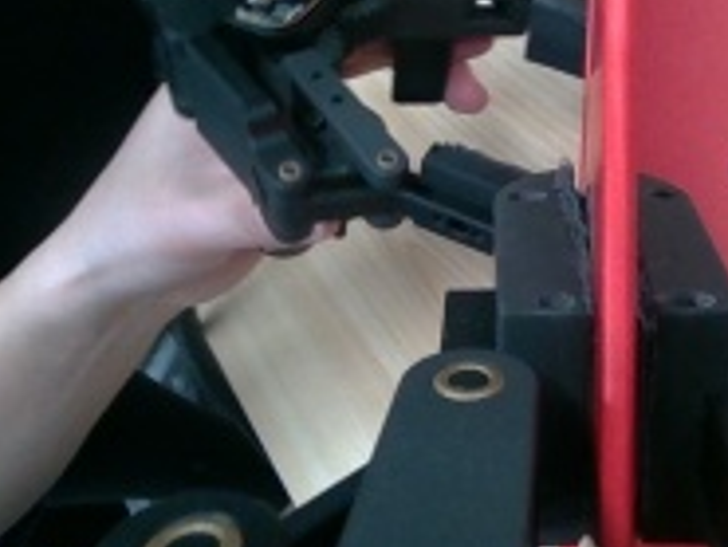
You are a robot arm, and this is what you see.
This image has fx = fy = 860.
Input: the depth at pixel column 234, row 218? I need it in inches.
Output: 11.2
Input: Estimate depth: pixel column 49, row 308. I need it in inches.
Output: 12.9
Input: What's the z-distance of pixel column 139, row 273 from the camera? I need it in inches.
Output: 12.2
Input: Pixel column 249, row 159 is how far from the camera? I need it in inches.
Output: 8.6
